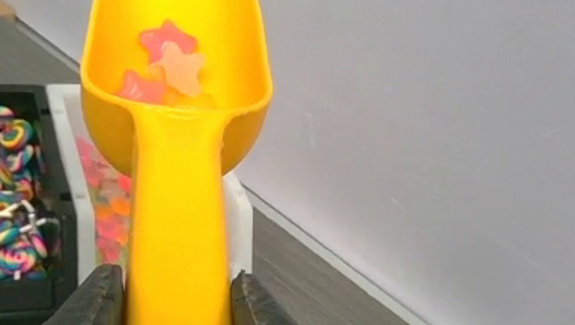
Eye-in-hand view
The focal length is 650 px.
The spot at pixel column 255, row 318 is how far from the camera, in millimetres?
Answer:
109 millimetres from the camera.
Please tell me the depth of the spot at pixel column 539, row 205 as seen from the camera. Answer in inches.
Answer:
I'd say 18.5 inches.
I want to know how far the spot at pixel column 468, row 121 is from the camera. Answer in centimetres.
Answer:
47.6 centimetres.
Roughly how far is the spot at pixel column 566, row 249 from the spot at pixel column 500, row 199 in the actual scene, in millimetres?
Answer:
Roughly 53 millimetres.
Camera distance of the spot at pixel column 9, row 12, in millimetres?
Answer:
It's roughly 698 millimetres from the lens.
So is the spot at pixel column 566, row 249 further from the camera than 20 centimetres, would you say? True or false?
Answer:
true
